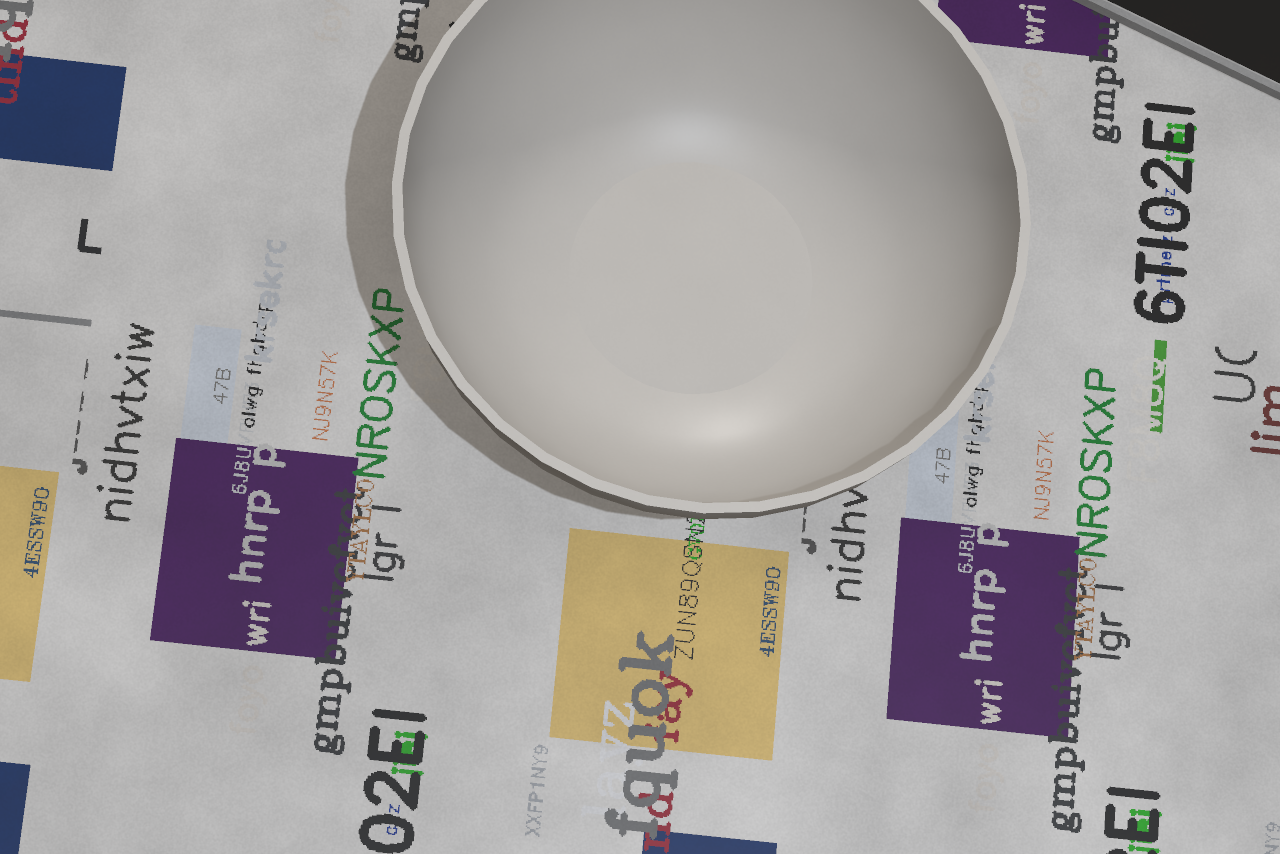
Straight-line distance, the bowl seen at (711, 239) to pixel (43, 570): 22 centimetres.
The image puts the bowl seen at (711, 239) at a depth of 118 centimetres.
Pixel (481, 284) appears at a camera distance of 116 centimetres.
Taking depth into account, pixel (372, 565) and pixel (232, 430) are 6 centimetres apart.
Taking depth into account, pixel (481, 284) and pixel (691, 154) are 8 centimetres apart.
